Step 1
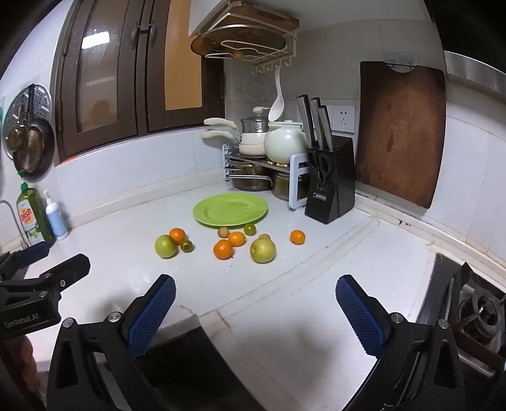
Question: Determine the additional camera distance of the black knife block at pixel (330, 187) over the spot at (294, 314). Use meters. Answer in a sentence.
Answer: Depth-wise, the black knife block at pixel (330, 187) exceeds the spot at (294, 314) by 0.20 meters.

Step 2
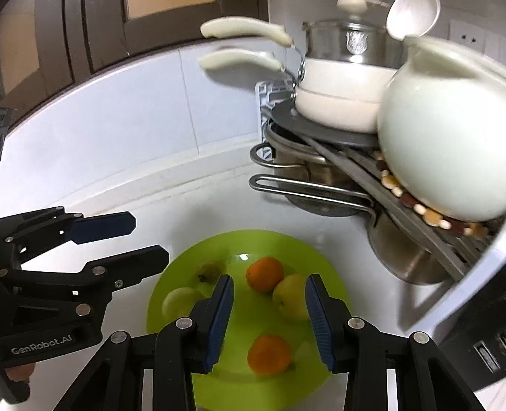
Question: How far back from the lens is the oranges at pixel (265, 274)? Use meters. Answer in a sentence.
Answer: In this image, the depth of the oranges at pixel (265, 274) is roughly 0.22 meters.

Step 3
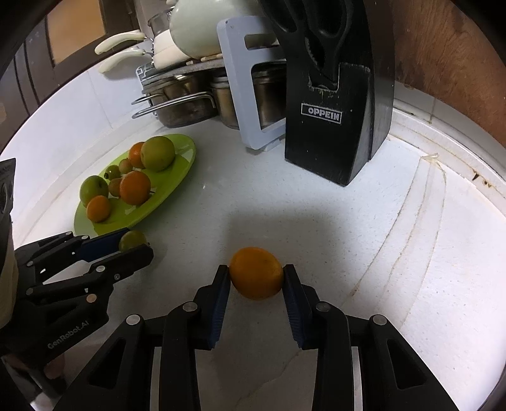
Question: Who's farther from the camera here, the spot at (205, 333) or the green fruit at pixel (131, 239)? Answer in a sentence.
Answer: Of the spot at (205, 333) and the green fruit at pixel (131, 239), the one sitting further away is the green fruit at pixel (131, 239).

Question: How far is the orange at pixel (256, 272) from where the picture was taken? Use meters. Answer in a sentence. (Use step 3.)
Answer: Relative to the camera, the orange at pixel (256, 272) sits at a depth of 0.11 meters.

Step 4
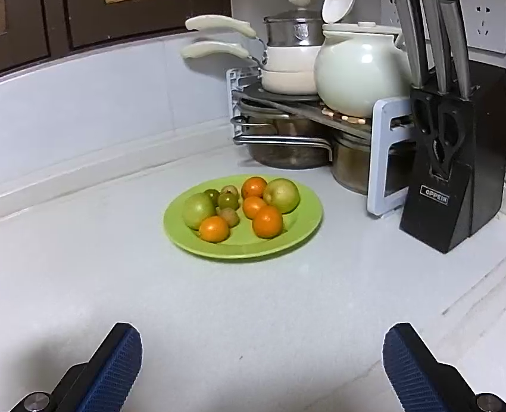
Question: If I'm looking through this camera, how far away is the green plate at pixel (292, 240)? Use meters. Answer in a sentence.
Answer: The distance from the camera to the green plate at pixel (292, 240) is 0.44 meters.

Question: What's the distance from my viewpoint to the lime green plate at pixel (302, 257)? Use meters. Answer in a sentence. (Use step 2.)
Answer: Looking through the camera, the lime green plate at pixel (302, 257) is about 0.26 meters away.

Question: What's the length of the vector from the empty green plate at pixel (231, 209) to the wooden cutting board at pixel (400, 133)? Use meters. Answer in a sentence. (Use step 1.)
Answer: The distance from the empty green plate at pixel (231, 209) to the wooden cutting board at pixel (400, 133) is 0.55 meters.

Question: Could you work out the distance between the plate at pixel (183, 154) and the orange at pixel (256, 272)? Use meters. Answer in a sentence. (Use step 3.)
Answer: distance from the plate at pixel (183, 154) to the orange at pixel (256, 272) is roughly 0.20 meters

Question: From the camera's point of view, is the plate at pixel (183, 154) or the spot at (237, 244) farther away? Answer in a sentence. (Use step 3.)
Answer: Between the spot at (237, 244) and the plate at pixel (183, 154), the object deeper in the scene is the plate at pixel (183, 154).

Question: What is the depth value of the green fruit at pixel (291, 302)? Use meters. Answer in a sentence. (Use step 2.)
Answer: The green fruit at pixel (291, 302) lies at roughly 0.20 meters from the camera.

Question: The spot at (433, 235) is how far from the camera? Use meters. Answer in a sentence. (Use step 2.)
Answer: The camera is separated from the spot at (433, 235) by 0.13 meters.

